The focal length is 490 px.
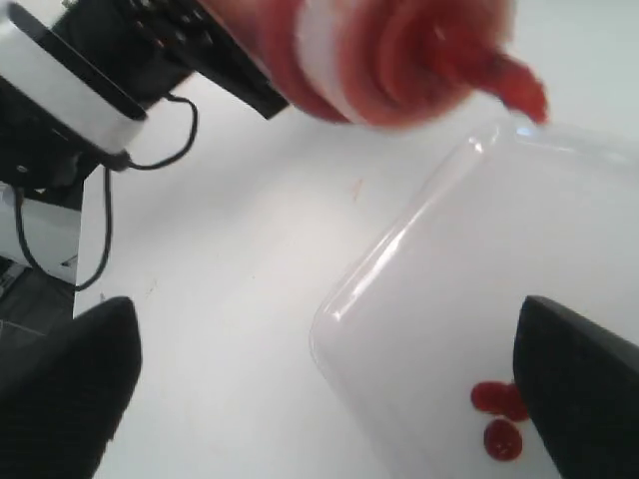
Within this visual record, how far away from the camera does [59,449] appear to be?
7.2cm

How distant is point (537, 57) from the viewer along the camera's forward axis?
1.103 feet

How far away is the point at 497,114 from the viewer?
0.329 metres

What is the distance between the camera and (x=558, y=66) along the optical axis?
31.9 centimetres

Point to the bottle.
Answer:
(379, 51)

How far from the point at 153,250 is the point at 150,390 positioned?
495 mm

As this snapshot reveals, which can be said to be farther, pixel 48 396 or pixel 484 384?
pixel 484 384

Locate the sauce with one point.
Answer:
(496, 413)

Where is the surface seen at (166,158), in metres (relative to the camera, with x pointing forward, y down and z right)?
(0.721, -0.090, -0.222)

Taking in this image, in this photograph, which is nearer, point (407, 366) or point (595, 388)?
point (595, 388)

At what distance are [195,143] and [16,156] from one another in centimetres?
39.2

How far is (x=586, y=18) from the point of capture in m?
0.328

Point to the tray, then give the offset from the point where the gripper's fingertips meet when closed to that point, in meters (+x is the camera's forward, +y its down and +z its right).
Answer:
[439,259], offset (0.174, -0.010, 0.071)

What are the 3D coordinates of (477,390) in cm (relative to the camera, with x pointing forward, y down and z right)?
(23.6, 8.1, 7.6)

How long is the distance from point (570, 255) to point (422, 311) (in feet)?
0.270

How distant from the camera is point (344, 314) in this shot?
1.051 ft

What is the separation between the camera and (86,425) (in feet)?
0.263

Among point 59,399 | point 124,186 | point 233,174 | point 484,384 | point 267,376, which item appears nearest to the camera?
point 59,399

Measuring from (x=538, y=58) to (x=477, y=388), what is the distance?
226mm

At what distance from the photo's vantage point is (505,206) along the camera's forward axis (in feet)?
0.935
